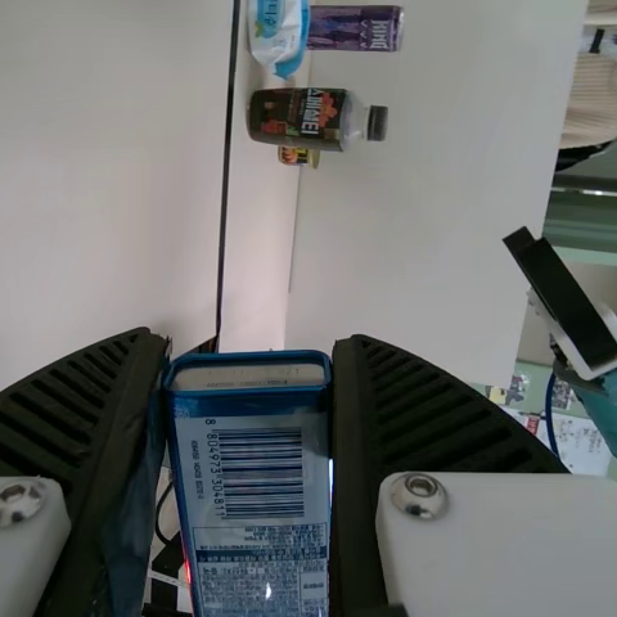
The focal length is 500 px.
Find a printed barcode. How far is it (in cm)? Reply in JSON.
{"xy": [261, 459], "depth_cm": 11.2}
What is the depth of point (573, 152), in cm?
137.5
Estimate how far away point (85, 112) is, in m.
0.342
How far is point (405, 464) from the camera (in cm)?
8.0
